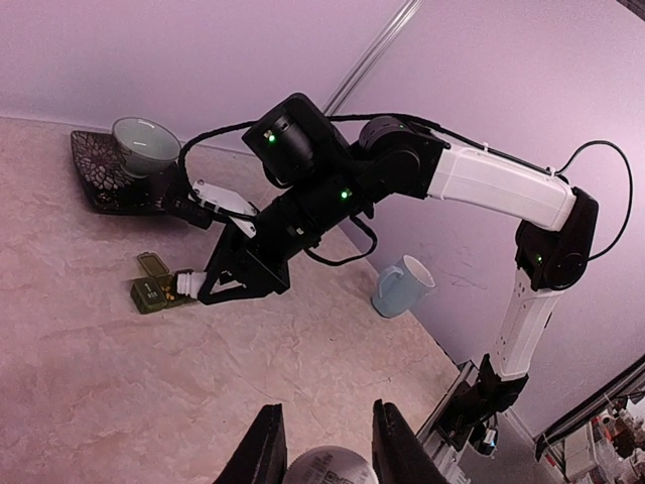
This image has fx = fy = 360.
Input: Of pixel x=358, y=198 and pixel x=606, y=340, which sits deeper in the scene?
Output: pixel x=606, y=340
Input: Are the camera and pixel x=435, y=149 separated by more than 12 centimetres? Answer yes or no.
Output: yes
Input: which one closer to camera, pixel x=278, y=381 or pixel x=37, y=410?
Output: pixel x=37, y=410
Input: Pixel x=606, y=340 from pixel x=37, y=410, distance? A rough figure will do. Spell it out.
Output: ninety-four centimetres
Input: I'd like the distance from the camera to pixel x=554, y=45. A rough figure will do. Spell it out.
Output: sixty-one centimetres
